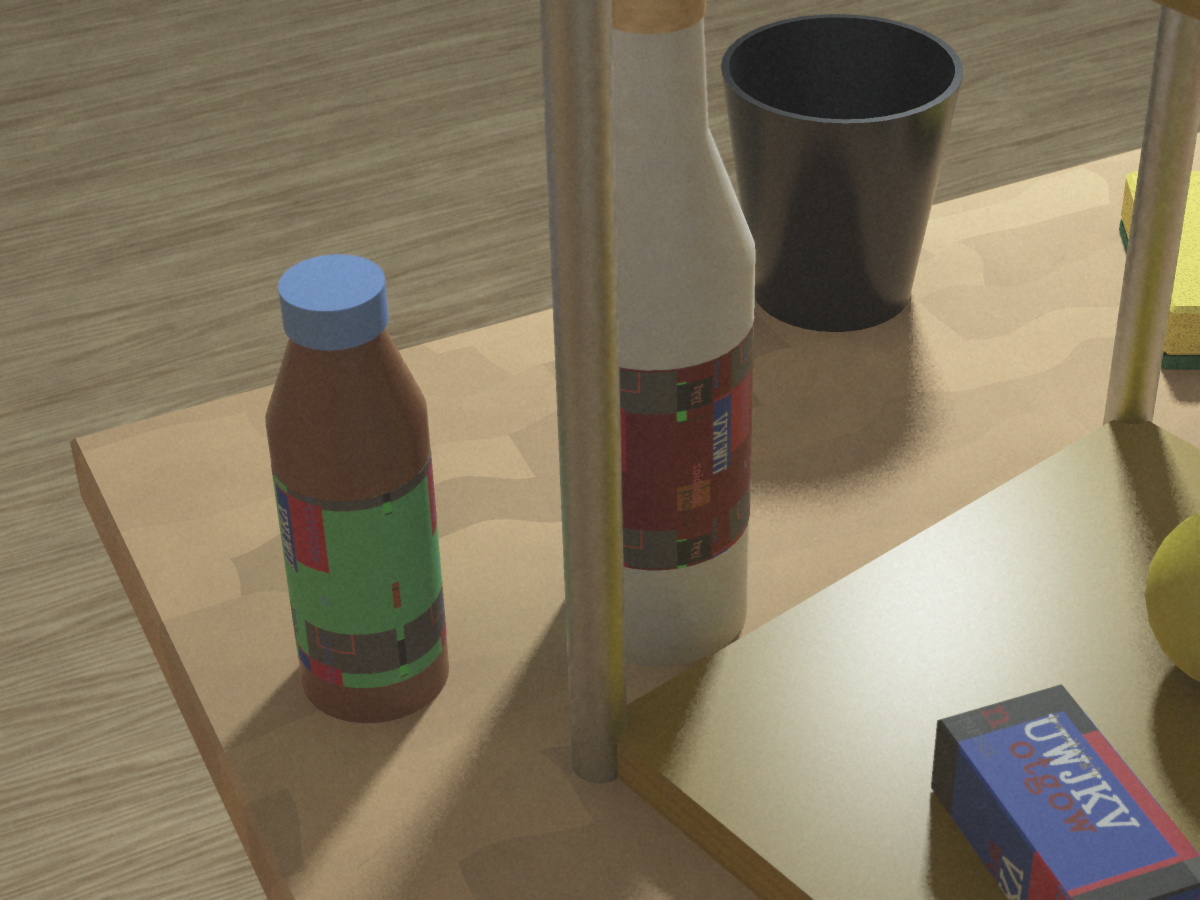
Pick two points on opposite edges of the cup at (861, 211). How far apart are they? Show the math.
Physical span ≈ 12.3 cm
Edges: (834, 14), (878, 324)
Apparent span = sqrt((878 - 834)^2 + (324 - 14)^2) = 313 px
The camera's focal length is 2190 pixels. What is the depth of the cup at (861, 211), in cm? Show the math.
Distance from the camera = focal length * physical span / apparent span = 2190 * 12.3 / 313 = 86.1 cm
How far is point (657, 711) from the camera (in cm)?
66.1
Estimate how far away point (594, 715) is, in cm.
64.5
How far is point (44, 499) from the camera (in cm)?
179.9
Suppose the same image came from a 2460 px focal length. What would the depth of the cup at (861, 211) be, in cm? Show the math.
Distance from the camera = focal length * physical span / apparent span = 2460 * 12.3 / 313 = 96.7 cm
